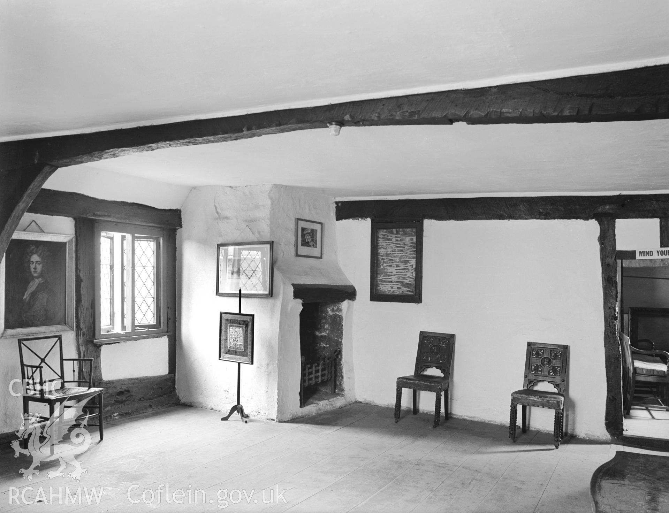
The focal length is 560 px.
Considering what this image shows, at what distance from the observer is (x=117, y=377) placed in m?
5.45

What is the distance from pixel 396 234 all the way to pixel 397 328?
1008mm

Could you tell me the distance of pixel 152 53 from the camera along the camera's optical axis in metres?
2.24

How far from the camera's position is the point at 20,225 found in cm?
462

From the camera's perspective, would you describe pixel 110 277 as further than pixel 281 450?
Yes

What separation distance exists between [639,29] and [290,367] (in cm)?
433

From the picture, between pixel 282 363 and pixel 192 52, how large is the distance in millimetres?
3687

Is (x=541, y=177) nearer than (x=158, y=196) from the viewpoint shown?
Yes

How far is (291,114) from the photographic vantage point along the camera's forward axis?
290 cm

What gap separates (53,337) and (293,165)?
254 centimetres

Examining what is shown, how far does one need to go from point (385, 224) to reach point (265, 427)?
2.47m

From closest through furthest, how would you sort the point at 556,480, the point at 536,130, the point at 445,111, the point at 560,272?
the point at 445,111 → the point at 536,130 → the point at 556,480 → the point at 560,272

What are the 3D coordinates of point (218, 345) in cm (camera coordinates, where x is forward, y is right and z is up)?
(575, -119, -92)

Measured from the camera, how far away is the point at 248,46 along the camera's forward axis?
2160 millimetres

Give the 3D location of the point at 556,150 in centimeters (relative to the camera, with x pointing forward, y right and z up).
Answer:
(365, 144, 69)

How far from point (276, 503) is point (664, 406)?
4973 mm

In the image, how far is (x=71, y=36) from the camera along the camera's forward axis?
2088 mm

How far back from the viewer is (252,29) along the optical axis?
2008mm

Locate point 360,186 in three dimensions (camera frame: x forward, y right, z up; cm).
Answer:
(549, 25, 68)

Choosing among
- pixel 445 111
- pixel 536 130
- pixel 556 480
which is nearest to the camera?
pixel 445 111

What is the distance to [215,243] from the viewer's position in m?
5.87

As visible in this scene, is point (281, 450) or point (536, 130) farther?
point (281, 450)

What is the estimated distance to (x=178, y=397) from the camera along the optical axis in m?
6.04
